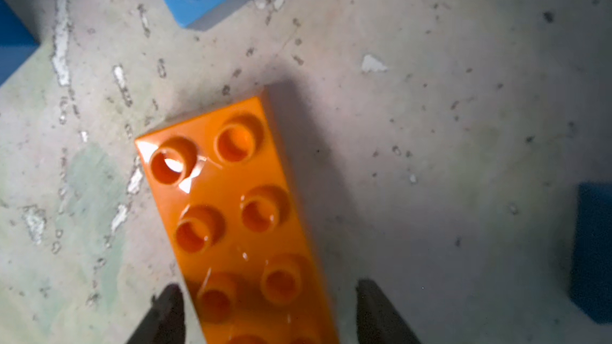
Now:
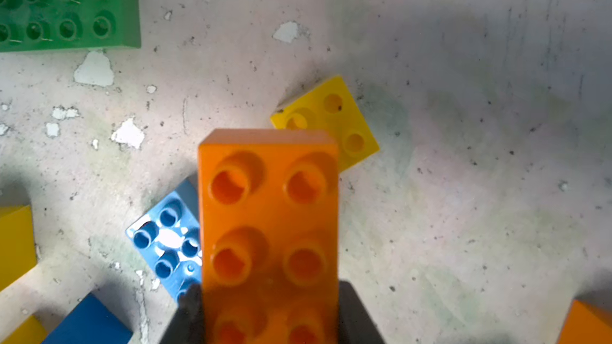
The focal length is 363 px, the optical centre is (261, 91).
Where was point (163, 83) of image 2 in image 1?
out of view
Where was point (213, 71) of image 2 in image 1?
out of view
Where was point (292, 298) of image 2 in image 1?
moved
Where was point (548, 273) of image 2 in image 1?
out of view
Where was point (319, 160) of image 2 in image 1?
moved
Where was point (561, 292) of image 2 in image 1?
out of view
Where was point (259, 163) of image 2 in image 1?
moved
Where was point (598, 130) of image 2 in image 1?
out of view
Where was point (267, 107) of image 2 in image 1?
out of view
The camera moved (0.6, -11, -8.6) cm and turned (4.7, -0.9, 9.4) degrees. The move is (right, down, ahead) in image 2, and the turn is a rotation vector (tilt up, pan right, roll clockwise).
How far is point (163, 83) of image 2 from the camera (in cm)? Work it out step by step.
Match in image 1: out of view, so can't triangulate
Depth by eye: about 18.4 cm
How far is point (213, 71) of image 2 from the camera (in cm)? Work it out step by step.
Match in image 1: out of view, so can't triangulate
Depth by eye: about 18.2 cm
